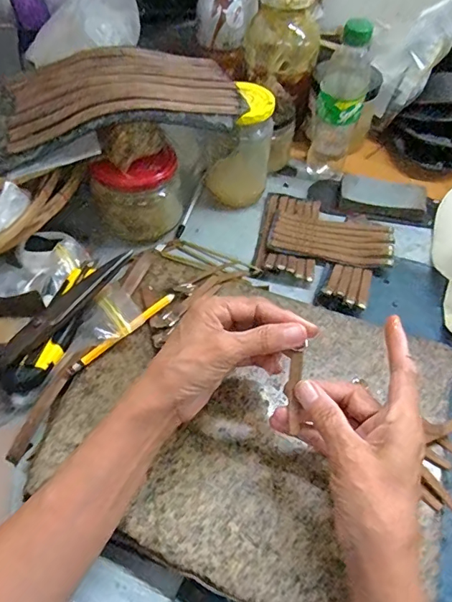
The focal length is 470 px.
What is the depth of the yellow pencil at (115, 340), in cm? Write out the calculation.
Edges: (68, 372), (174, 295)
Actual size parallel to the image plane ~ 12.2 cm
Size in pixels = sqrt((174 - 68)**2 + (372 - 295)**2) = 131 px
Depth = focal length * actual size / size in pixels = 470 * 12.2 / 131 = 43.8 cm
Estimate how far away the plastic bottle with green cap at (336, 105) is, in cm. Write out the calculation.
Edges: (361, 18), (321, 173)
Actual size parallel to the image plane ~ 19.8 cm
Size in pixels = sqrt((361 - 321)**2 + (173 - 18)**2) = 160 px
Depth = focal length * actual size / size in pixels = 470 * 19.8 / 160 = 58.2 cm
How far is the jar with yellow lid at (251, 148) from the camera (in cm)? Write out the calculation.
Edges: (265, 87), (226, 208)
Actual size parallel to the image plane ~ 15.3 cm
Size in pixels = sqrt((265 - 226)**2 + (208 - 87)**2) = 127 px
Depth = focal length * actual size / size in pixels = 470 * 15.3 / 127 = 56.6 cm
